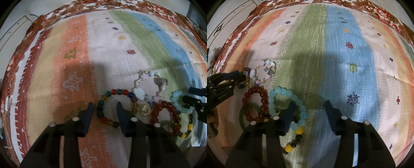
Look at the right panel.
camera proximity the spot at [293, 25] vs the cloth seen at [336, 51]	cloth seen at [336, 51]
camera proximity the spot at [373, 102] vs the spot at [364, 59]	spot at [373, 102]
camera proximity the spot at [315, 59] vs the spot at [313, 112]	spot at [313, 112]
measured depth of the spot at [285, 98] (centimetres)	12.7
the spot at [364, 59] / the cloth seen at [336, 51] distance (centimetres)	6.4
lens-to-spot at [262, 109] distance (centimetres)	11.4
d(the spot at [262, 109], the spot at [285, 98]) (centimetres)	4.9
